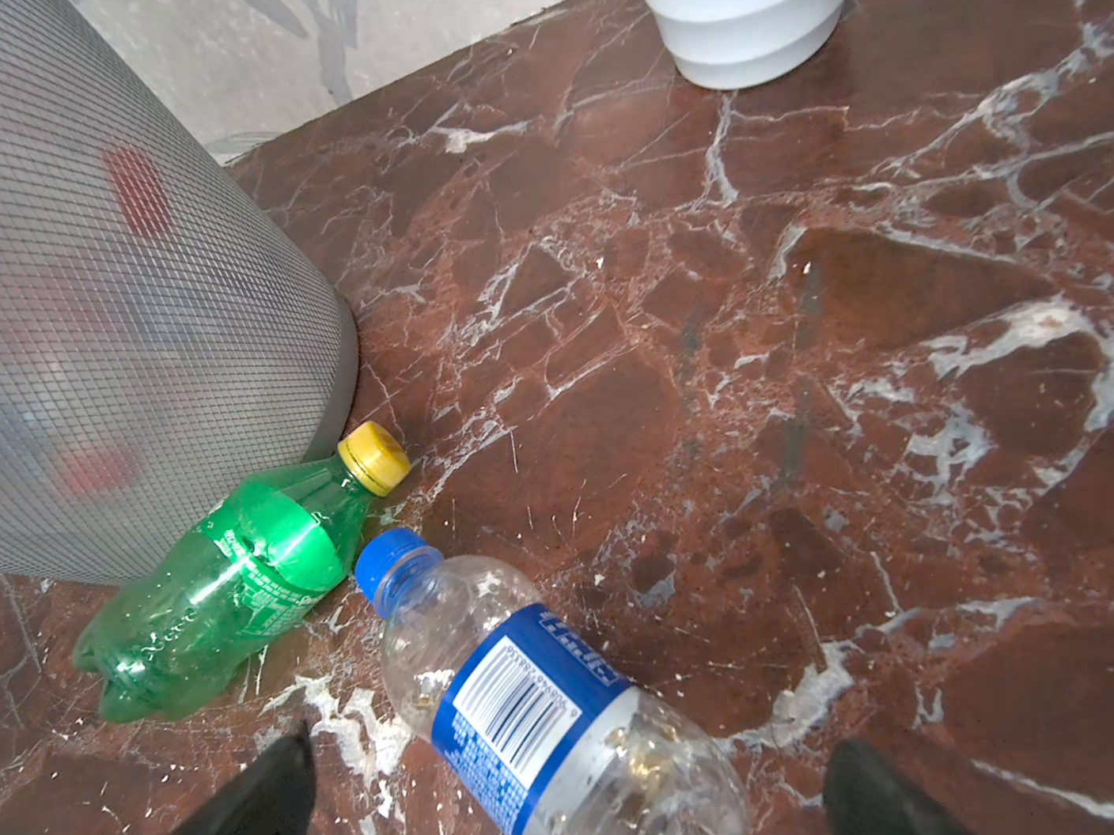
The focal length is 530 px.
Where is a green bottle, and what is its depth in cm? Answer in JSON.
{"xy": [257, 563], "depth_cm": 22.1}
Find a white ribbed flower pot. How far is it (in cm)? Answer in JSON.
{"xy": [742, 29], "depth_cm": 26.0}
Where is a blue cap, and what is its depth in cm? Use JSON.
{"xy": [399, 540], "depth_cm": 21.2}
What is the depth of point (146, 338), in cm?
21.9
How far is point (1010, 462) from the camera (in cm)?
18.5
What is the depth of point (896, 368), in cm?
21.0
